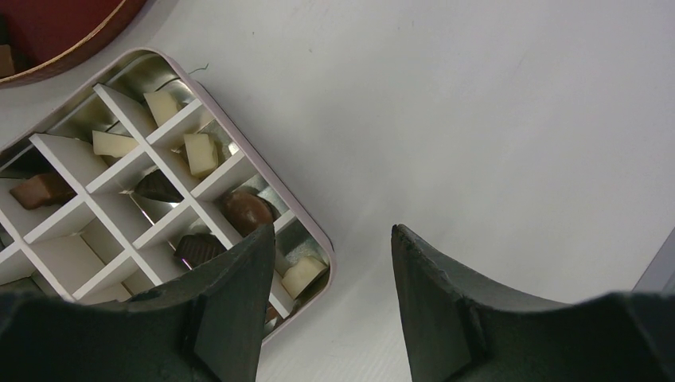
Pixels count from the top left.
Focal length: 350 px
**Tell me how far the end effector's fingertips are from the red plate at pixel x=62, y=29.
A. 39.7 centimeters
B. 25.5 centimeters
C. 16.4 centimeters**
B.

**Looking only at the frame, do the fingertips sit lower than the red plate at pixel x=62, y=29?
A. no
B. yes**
B.

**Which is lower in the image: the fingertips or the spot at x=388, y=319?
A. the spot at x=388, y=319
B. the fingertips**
A.

